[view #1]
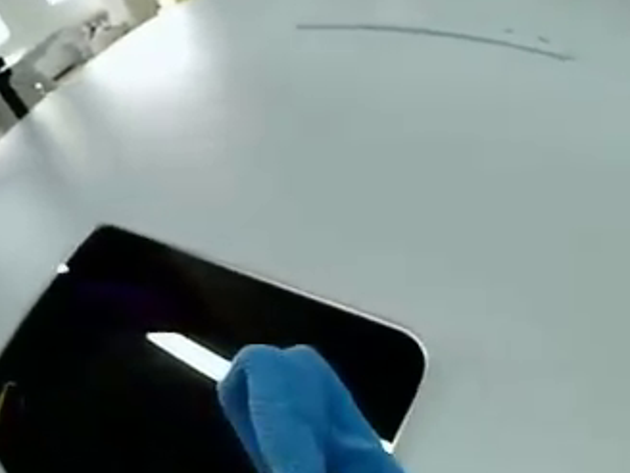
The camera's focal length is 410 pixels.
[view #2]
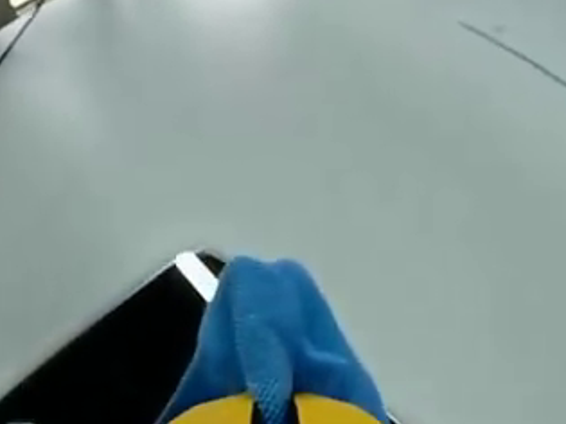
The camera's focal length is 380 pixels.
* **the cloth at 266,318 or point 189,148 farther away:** point 189,148
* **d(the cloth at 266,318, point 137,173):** 126 millimeters
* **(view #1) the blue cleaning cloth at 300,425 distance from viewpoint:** 106 millimeters
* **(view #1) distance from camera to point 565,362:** 136 millimeters
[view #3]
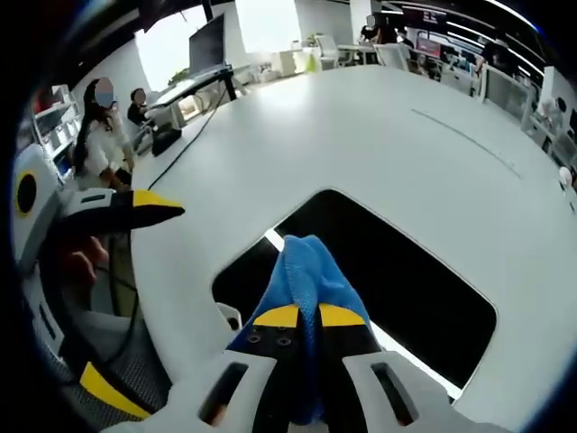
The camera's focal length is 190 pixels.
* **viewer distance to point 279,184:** 217 millimeters
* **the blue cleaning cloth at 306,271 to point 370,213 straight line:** 92 millimeters
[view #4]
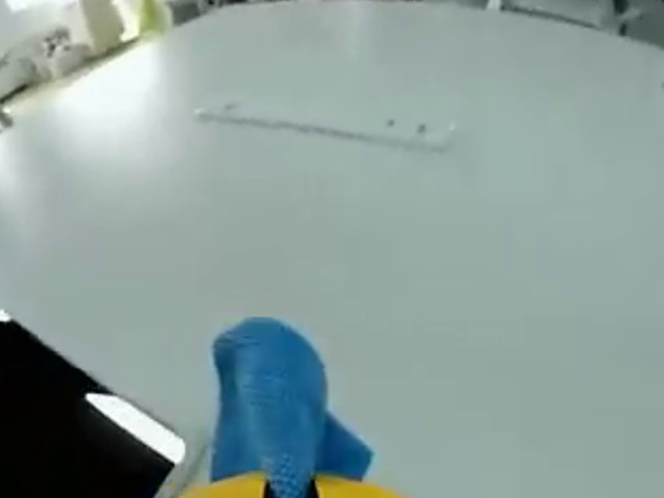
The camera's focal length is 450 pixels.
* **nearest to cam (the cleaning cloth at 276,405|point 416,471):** the cleaning cloth at 276,405
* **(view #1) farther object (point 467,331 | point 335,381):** point 467,331
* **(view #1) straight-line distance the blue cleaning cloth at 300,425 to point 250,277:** 95 millimeters
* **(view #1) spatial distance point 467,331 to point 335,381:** 65 millimeters
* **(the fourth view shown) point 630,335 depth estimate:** 235 millimeters
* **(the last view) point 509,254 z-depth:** 297 millimeters
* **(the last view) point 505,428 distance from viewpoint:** 206 millimeters
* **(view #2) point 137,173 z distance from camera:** 200 millimeters
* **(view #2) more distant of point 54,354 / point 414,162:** point 414,162
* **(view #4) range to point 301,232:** 333 millimeters
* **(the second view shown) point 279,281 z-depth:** 129 millimeters
